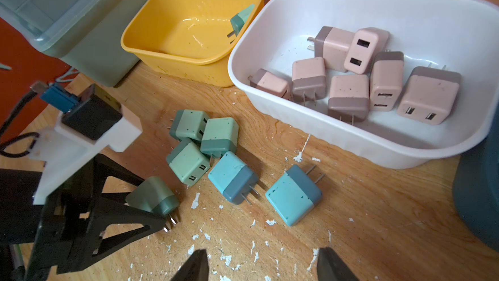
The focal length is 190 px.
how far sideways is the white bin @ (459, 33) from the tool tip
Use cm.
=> About 19.4 cm to the right.
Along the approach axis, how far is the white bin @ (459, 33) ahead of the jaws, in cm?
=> I'd say 15.7 cm.
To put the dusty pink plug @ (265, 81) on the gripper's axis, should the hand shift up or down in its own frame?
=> It's up in the gripper's frame.
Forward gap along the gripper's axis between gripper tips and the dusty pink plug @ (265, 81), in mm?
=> 180 mm in the pointing direction.
